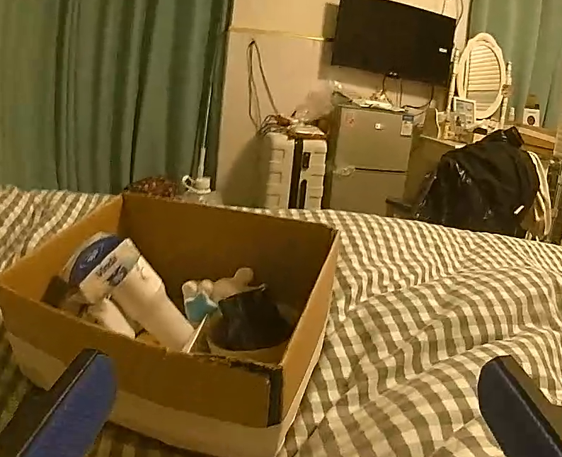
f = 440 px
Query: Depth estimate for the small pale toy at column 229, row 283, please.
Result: 1.3 ft
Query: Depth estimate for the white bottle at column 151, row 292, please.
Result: 1.1 ft
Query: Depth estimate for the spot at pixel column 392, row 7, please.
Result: 7.0 ft
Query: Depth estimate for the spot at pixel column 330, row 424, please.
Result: 0.9 ft
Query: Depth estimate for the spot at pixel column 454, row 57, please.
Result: 7.6 ft
